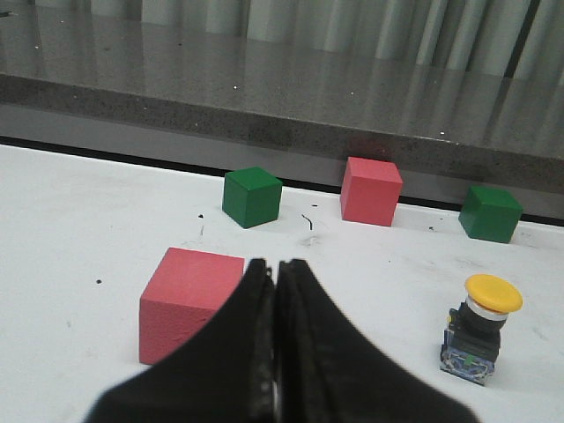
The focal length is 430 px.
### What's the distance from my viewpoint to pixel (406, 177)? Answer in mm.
About 575 mm

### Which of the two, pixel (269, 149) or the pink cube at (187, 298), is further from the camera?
Pixel (269, 149)

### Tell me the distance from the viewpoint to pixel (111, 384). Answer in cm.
About 28.2 cm

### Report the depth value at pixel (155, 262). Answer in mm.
About 405 mm

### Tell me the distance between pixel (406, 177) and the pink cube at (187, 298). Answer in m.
About 0.383 m

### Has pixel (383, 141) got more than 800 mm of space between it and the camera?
No

